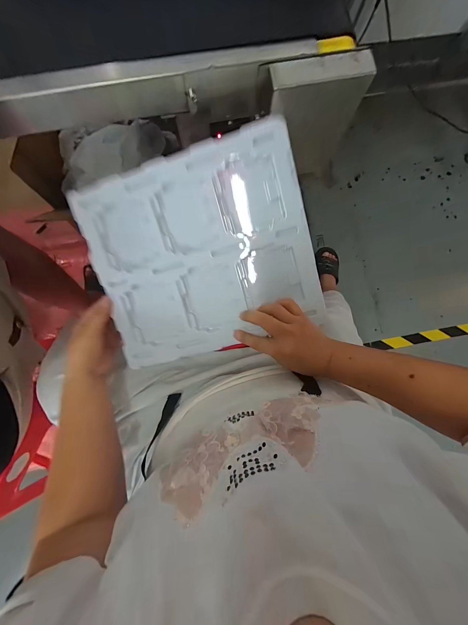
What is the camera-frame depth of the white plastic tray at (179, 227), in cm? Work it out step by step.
Edge pixels: (95, 273), (306, 217)
True size parallel to the image plane ≈ 31.4 cm
Apparent size = √((306 − 95)² + (273 − 217)²) = 218 px
Focal length ≈ 250 px
Depth = focal length × true size / apparent size = 250 × 31.4 / 218 = 36.0 cm
